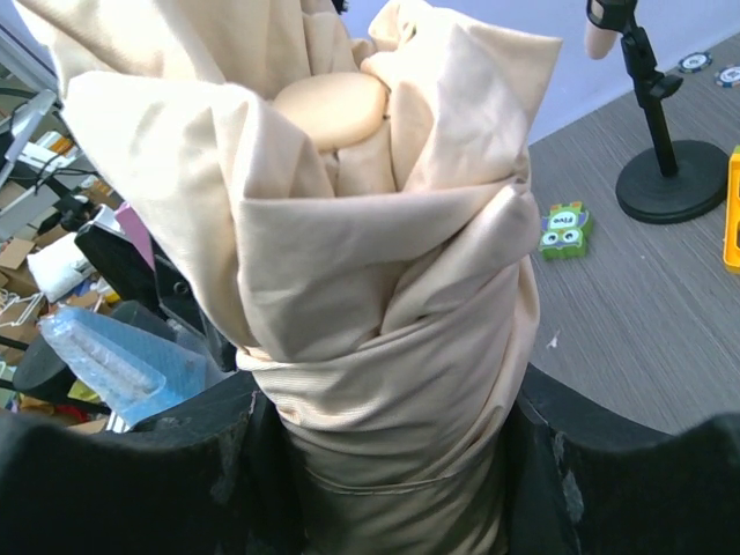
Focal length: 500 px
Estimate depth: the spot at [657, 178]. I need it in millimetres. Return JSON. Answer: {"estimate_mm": 515}
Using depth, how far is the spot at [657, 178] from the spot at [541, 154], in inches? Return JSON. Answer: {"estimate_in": 7.2}
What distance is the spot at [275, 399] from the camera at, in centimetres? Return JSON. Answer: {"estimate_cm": 8.5}
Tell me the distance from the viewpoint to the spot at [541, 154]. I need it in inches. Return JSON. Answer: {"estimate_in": 26.4}
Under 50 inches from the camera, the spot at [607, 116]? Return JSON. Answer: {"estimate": true}
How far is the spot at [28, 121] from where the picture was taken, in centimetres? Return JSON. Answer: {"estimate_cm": 62.7}
